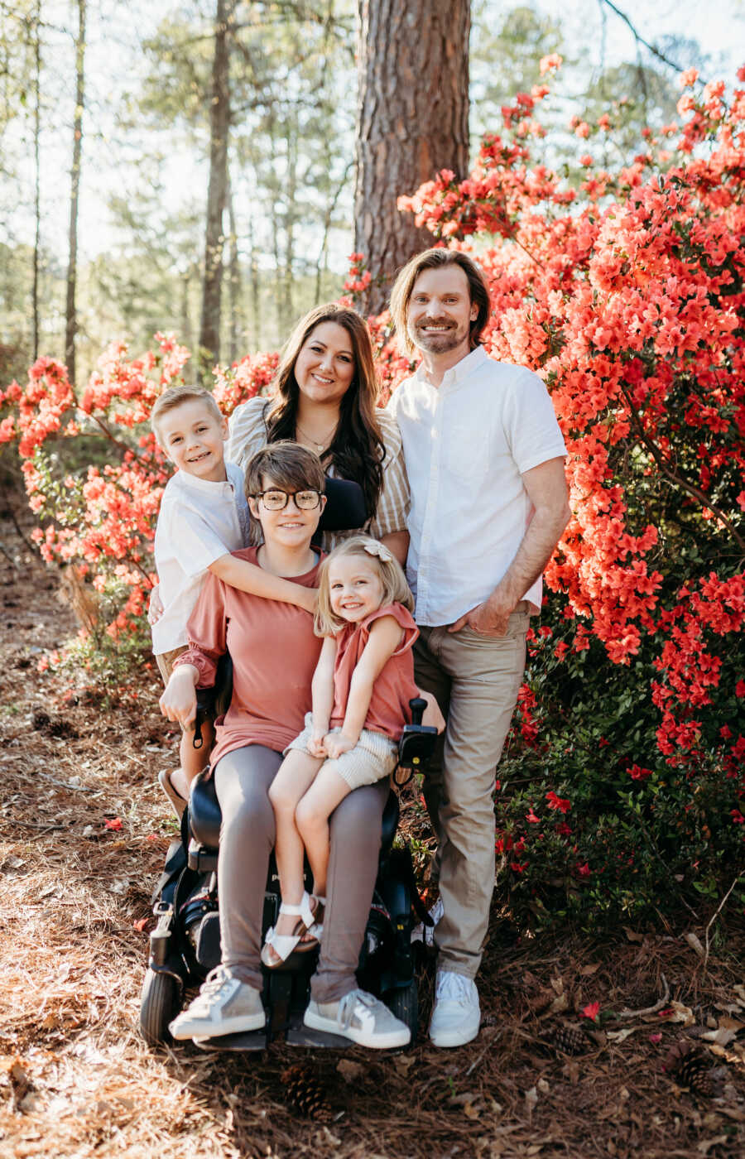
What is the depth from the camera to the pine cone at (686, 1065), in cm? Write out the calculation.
Opposite edges: (670, 1049), (713, 1094)
Actual size across the line of sight ≈ 16.9 cm
Size in the image = √((713 - 670)² + (1094 - 1049)²) = 62 px
Focal length ≈ 870 px
Depth = focal length × actual size / size in the image = 870 × 16.9 / 62 = 237.1 cm
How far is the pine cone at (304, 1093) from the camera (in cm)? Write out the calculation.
Opposite edges: (295, 1064), (314, 1120)
Actual size across the line of sight ≈ 15.4 cm
Size in the image = √((314 - 295)² + (1120 - 1064)²) = 59 px
Depth = focal length × actual size / size in the image = 870 × 15.4 / 59 = 227.1 cm
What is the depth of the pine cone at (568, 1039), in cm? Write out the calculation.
Opposite edges: (570, 1024), (570, 1055)
Actual size across the line of sight ≈ 8.9 cm
Size in the image = 1055 - 1024 = 31 px
Depth = focal length × actual size / size in the image = 870 × 8.9 / 31 = 249.8 cm
